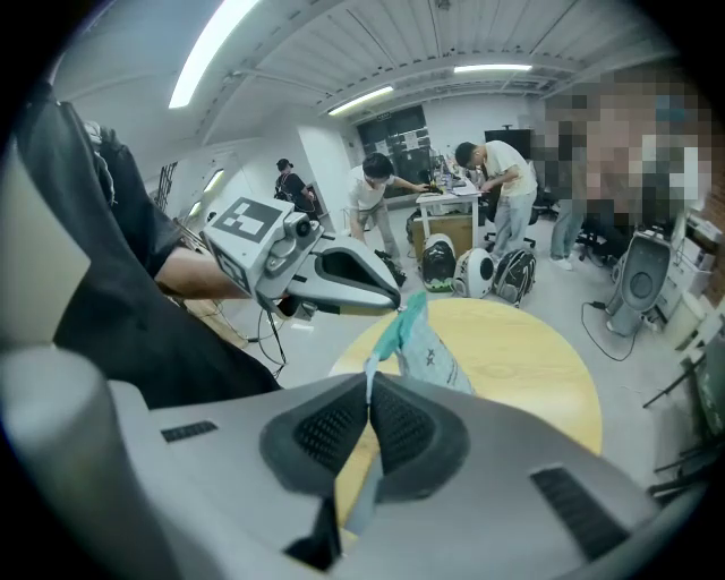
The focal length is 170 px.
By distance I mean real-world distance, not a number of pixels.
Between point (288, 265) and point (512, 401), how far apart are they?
1.438 ft

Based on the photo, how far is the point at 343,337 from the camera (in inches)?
58.80

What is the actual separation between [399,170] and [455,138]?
173.0 centimetres

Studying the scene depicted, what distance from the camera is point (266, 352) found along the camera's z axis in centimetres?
155.3

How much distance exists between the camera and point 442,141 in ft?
10.819

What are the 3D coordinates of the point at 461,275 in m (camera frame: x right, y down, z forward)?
(0.770, -0.092, 1.314)

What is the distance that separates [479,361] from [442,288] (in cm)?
125.1

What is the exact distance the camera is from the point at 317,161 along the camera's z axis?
8.961ft

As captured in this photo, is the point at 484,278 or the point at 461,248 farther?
the point at 461,248

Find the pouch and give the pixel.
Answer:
[429,350]

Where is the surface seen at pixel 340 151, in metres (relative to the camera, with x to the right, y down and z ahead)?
(-0.645, -3.094, 3.269)

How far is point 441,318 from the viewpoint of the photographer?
452 millimetres

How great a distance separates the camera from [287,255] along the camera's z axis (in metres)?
0.153

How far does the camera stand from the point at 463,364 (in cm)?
33.4

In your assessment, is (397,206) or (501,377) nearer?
(501,377)

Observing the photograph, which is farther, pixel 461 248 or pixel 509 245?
pixel 461 248

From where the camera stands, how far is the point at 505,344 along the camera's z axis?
1.069 feet

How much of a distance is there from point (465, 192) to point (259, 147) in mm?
3931
